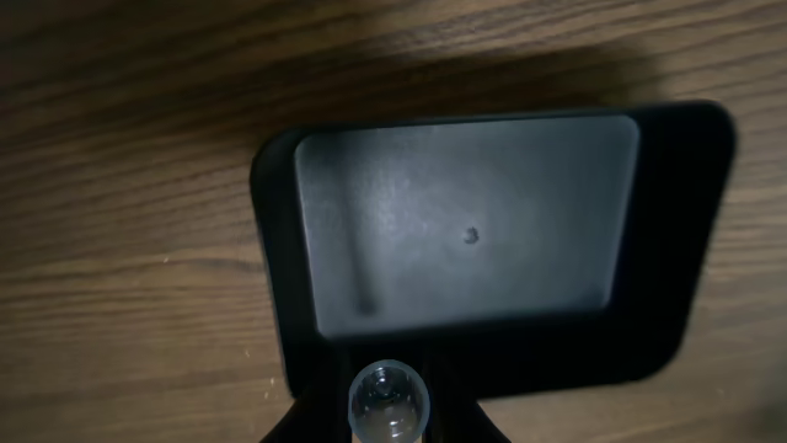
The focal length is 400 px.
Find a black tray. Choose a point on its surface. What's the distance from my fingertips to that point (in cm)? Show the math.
Where the fingertips would meet: at (385, 370), depth ≈ 9.6 cm
Black tray: at (487, 240), depth ≈ 20.1 cm
Ahead = object depth − fingertip depth = 20.1 − 9.6 = 10.5 cm
Right of the fingertips ≈ 5.1 cm
Down from the fingertips ≈ -2.7 cm
Distance = √(ahead² + right² + down²) = √(10.5² + 5.1² + (-2.7)²) = 12.0 cm
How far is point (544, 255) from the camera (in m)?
0.208
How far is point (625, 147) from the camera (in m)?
0.192
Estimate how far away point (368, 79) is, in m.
0.169
